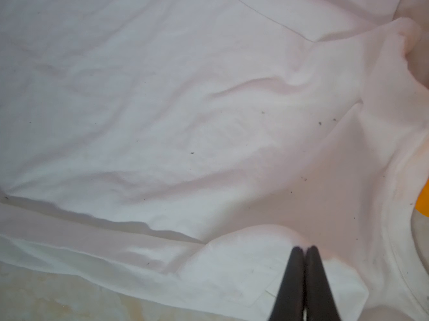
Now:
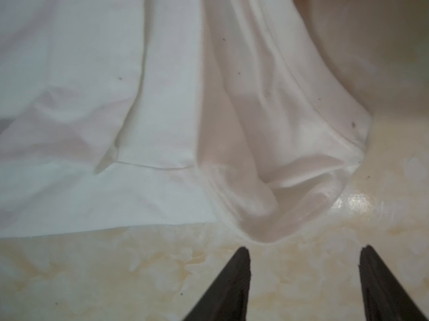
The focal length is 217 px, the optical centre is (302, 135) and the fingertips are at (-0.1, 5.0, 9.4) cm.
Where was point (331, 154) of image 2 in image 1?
[408, 313]
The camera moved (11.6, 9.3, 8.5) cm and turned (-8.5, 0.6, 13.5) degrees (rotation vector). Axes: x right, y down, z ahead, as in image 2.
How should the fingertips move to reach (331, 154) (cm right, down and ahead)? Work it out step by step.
Same point in image 1: (408, 313)
Lens distortion: small
Corrected for the turn = (408, 313) rotated by (8.5, -0.6, -13.5) degrees = (427, 239)
Parallax in x = 427 − 331 = 96 px
Pixels from centre = 427 − 302 = 125 px
Depth = (focal length × move right − pixels from centre × move ahead) ÷ parallax = (217 × 11.6 − 125 × 8.5) ÷ 96 = (2517.2 − 1062.5) ÷ 96 = 1454.7 ÷ 96 = 15.2 cm
Right of the camera = (x − centre x) × depth ÷ focal length = (331 − 302) × 15.2 ÷ 217 = 2.0 cm
Down from the camera = (y − centre y) × depth ÷ focal length = (154 − 135) × 15.2 ÷ 217 = 1.3 cm
From the fingertips = (right, down, depth) − fingertips = (2.0, 1.3, 15.2) − (-0.1, 5.0, 9.4) = (2.1, -3.7, 5.8) cm
Would the fingertips close on that exact spot? no
